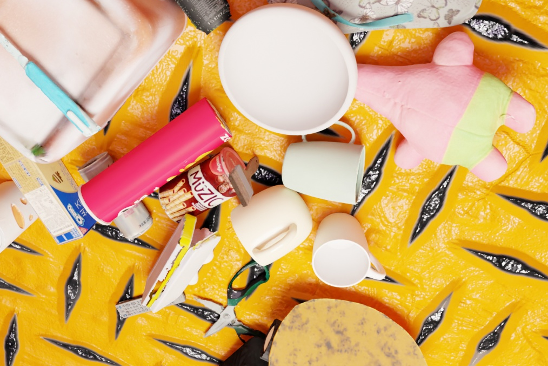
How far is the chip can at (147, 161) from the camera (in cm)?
69.9
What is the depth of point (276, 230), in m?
0.67
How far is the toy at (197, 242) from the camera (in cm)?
81.0
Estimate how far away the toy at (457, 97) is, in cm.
63.2
